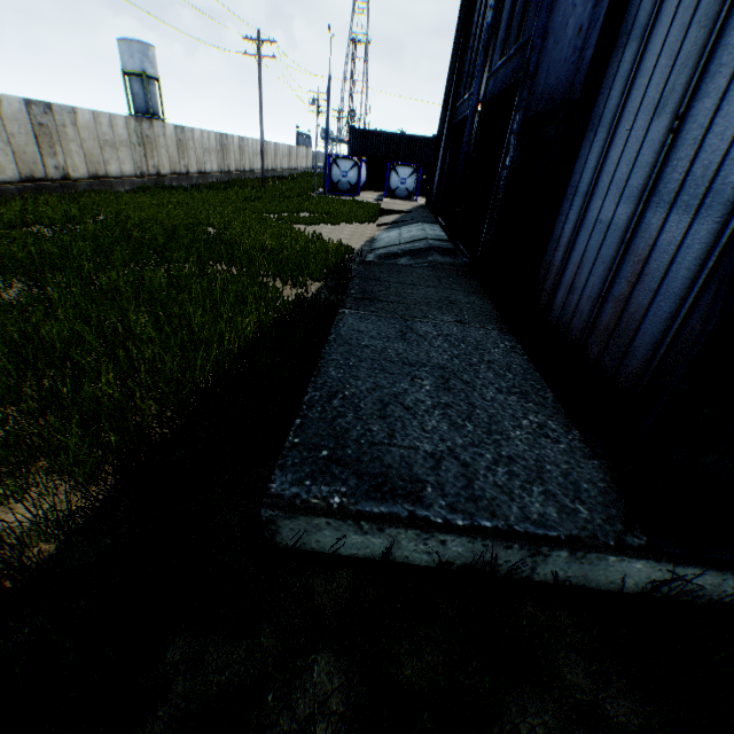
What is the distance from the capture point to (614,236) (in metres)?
4.46

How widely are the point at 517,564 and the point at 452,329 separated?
13.1ft

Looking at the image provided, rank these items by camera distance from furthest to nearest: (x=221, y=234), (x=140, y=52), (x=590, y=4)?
(x=140, y=52) > (x=221, y=234) > (x=590, y=4)

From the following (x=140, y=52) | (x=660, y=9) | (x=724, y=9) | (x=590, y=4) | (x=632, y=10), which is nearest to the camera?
(x=724, y=9)

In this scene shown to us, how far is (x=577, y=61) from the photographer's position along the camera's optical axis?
6.00 metres

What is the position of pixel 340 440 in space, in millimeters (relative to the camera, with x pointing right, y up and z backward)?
(-259, -710, -3521)

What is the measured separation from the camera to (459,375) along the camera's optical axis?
4887mm

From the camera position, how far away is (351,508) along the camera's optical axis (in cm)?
285

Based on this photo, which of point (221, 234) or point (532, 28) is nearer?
point (532, 28)

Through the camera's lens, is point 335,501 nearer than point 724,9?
Yes

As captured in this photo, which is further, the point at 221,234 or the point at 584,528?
the point at 221,234

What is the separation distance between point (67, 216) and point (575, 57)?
15.4 metres

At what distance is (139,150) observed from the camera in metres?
21.0

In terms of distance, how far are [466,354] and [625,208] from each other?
257 centimetres

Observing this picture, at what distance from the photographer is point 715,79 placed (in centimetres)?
328

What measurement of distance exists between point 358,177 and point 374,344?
103ft

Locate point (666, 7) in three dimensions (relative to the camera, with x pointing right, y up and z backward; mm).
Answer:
(3294, 3949, -4031)

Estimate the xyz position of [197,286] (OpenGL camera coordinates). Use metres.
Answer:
(-3.57, 1.71, -7.75)

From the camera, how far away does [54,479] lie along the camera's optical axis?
3.58m

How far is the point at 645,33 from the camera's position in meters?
4.36

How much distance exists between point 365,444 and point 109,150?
922 inches

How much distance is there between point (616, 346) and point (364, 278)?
5491 mm

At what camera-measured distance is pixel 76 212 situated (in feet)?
42.7
